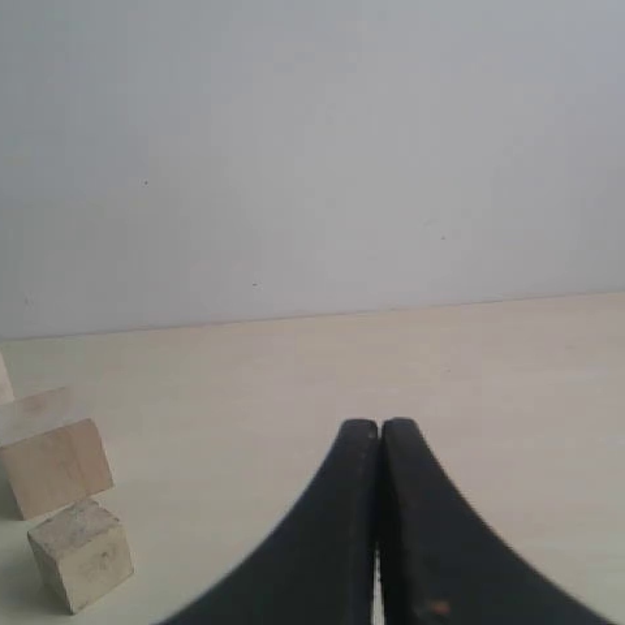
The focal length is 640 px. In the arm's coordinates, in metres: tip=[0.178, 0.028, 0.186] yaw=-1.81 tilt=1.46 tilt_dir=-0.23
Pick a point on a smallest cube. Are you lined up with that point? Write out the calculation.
Smallest cube: pixel (80, 557)
Where the gripper would land if lowered straight down: below the image
Error right in the image ≈ -0.182 m
Error up in the image ≈ 0.161 m
Image right, in the arm's axes = (cos(yaw), sin(yaw)) = (cos(-1.81), sin(-1.81)) = (-0.237, -0.972)
Image up, in the arm's axes = (-sin(yaw), cos(yaw)) = (0.972, -0.237)
Move = error right × image right + error up × image up = -0.182 × (-0.237, -0.972) + 0.161 × (0.972, -0.237) = (0.200, 0.139) m
New position = tip + move = (0.178, 0.028) + (0.200, 0.139) = (0.378, 0.167) m
Distance to move = √(0.200² + 0.139²) = 0.244 m
Lined up (within 0.02 m)? 0.244 ≥ 0.02, so no
